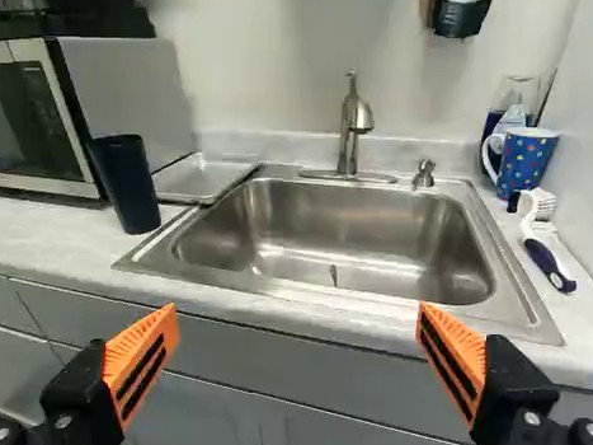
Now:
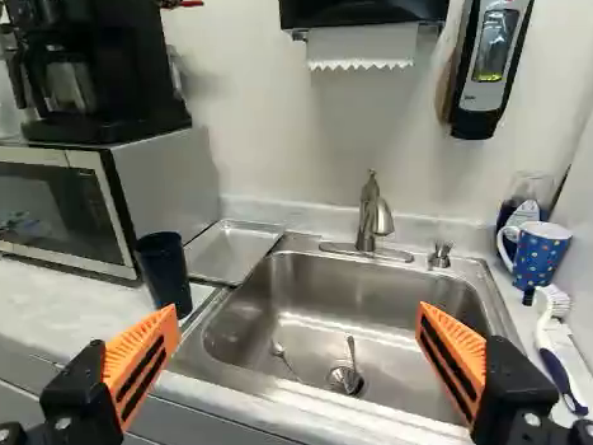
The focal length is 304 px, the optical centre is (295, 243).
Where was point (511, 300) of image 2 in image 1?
[497, 211]
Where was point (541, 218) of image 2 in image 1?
[528, 123]
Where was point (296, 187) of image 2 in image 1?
[274, 114]
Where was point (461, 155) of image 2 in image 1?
[445, 62]
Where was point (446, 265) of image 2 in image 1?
[430, 183]
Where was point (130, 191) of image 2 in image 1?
[84, 92]
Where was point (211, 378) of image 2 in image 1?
[180, 277]
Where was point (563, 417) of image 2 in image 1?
[549, 295]
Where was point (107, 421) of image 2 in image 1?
on the gripper
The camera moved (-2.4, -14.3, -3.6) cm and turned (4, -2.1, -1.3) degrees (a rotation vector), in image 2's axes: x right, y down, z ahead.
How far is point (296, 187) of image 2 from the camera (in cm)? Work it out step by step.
In image 1: (274, 114)
Lens distortion: small
With the camera's turn undone = (274, 114) rotated by (-4, 2.1, 1.3) degrees = (288, 138)
Parallax in y = 138 - 187 = -49 px
Pixels from centre = 138 - 243 = -105 px
Depth = (focal length * move down - pixels from centre * move ahead) / parallax = (304 * (-14.3) - (-105) * (-3.6)) / (-49) = (-4347.2 - 378) / (-49) = -4725.2 / (-49) = 96.4 cm
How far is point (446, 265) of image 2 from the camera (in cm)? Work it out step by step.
In image 1: (430, 183)
Lens distortion: small
With the camera's turn undone = (430, 183) rotated by (-4, 2.1, 1.3) degrees = (443, 207)
Parallax in y = 207 - 265 = -58 px
Pixels from centre = 207 - 243 = -36 px
Depth = (focal length * move down - pixels from centre * move ahead) / parallax = (304 * (-14.3) - (-36) * (-3.6)) / (-58) = (-4347.2 - 129.6) / (-58) = -4476.8 / (-58) = 77.2 cm
